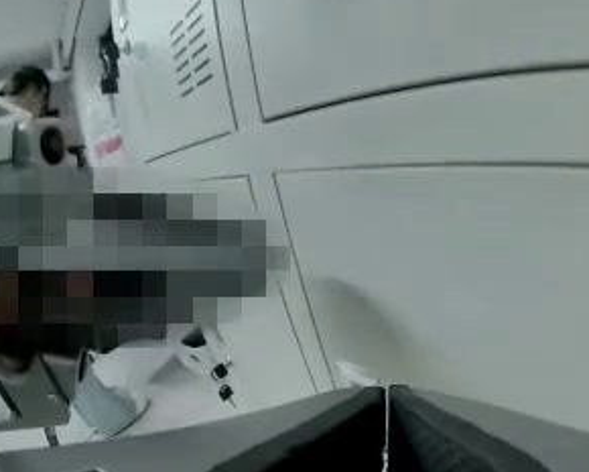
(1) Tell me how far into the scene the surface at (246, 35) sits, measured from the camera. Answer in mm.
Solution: ~184 millimetres
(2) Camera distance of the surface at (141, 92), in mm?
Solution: ~362 millimetres
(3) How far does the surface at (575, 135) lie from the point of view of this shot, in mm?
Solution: ~74 millimetres
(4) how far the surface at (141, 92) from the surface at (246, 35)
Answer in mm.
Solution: ~241 millimetres
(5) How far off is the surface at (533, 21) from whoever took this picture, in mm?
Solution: ~71 millimetres
